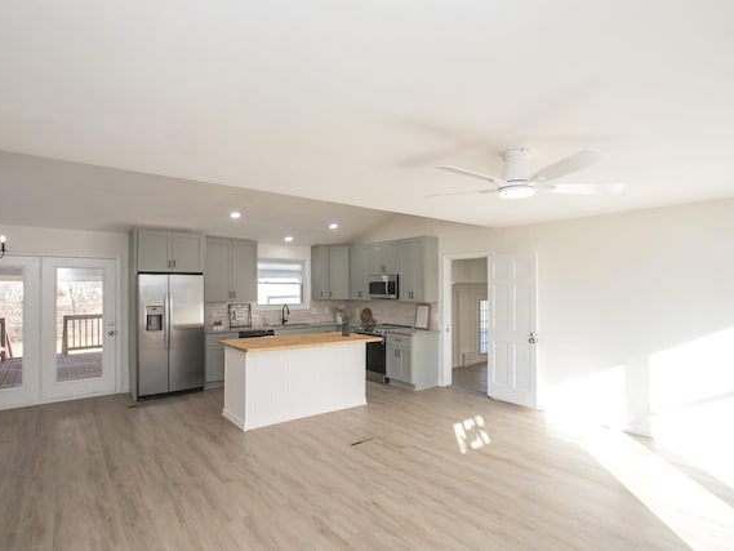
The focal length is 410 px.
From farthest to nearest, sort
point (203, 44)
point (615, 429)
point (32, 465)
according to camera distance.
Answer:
point (615, 429) → point (32, 465) → point (203, 44)

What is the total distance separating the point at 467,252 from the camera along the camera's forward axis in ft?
19.8

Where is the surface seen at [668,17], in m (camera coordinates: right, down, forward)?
(0.95, -0.82, 1.29)

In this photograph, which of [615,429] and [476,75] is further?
[615,429]

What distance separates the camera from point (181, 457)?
3.77 m

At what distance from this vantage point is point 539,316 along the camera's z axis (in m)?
5.15

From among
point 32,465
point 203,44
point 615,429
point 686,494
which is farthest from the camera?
point 615,429

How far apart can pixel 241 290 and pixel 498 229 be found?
13.5 feet

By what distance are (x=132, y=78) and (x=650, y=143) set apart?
2.73m

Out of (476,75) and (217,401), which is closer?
(476,75)

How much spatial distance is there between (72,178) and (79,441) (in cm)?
275

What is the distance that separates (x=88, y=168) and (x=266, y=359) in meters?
2.77

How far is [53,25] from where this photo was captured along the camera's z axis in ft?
4.43

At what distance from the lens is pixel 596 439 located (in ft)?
13.8

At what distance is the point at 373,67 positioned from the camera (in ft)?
5.26

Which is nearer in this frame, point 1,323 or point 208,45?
point 208,45

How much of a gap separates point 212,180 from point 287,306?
4532 mm

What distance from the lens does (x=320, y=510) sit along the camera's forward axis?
9.50 ft

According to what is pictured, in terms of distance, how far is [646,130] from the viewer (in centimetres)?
222

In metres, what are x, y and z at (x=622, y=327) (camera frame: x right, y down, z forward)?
(2.78, 0.56, 4.43)

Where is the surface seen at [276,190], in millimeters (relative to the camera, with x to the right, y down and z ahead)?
(-776, -734, 3563)

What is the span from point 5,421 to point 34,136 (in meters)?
4.21

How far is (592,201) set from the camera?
390 cm
